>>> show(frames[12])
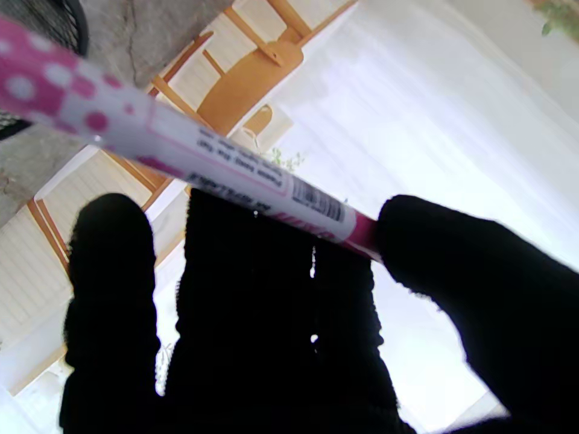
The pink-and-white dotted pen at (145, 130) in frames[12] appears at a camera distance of 50 mm.
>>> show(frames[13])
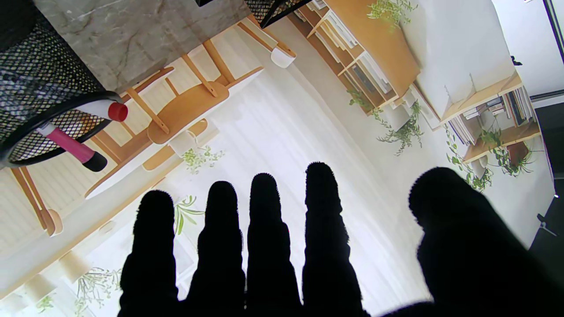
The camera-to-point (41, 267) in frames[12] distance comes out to 420 mm.
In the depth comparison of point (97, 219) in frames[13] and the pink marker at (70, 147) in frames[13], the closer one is the pink marker at (70, 147) in frames[13].
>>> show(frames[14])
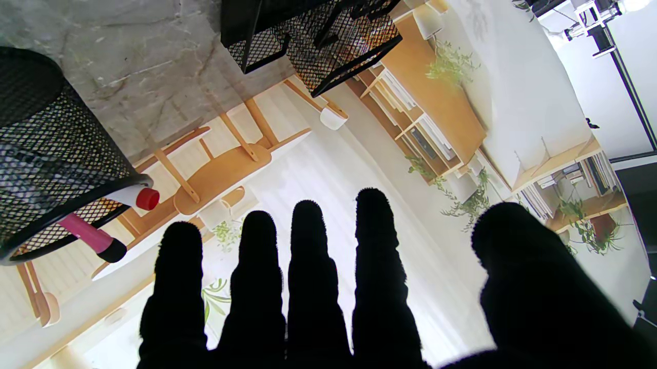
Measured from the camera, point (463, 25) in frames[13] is 697 mm away.
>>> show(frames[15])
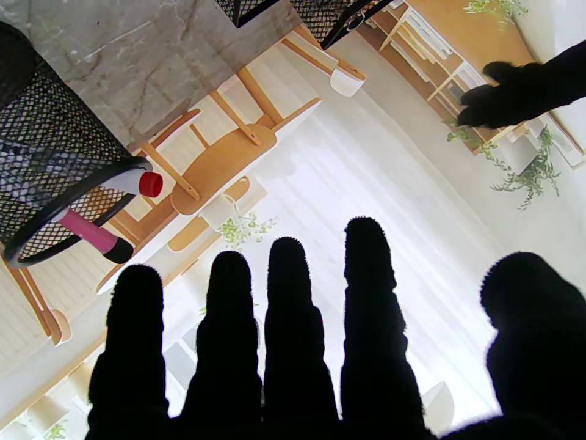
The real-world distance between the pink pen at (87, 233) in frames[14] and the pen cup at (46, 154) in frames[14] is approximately 62 mm.
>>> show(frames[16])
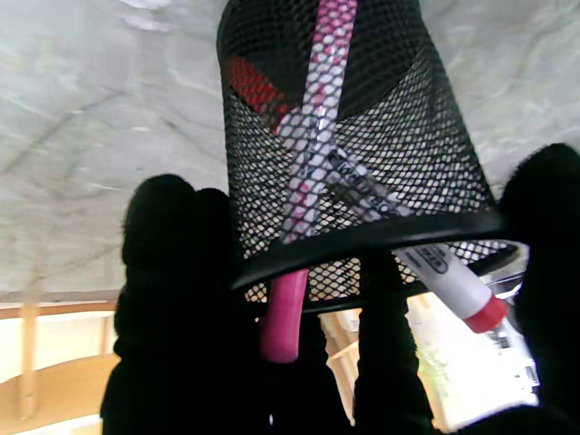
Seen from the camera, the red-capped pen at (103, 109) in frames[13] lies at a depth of 174 mm.
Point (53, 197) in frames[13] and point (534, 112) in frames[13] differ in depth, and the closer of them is point (53, 197) in frames[13].
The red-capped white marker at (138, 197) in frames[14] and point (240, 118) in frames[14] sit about 357 mm from each other.
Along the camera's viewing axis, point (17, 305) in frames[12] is 412 mm out.
